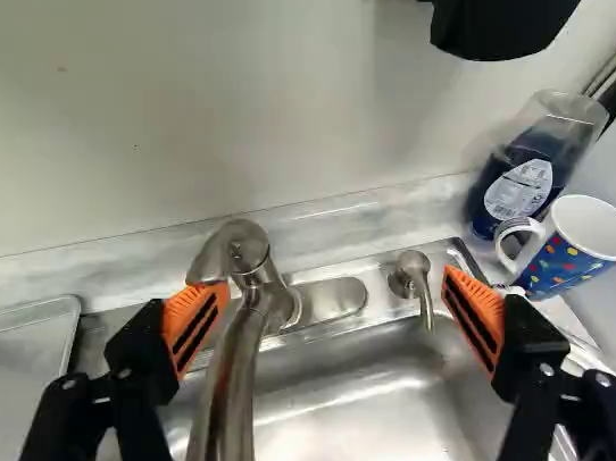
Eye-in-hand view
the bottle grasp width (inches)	3
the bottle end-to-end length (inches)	8
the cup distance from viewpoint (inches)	11
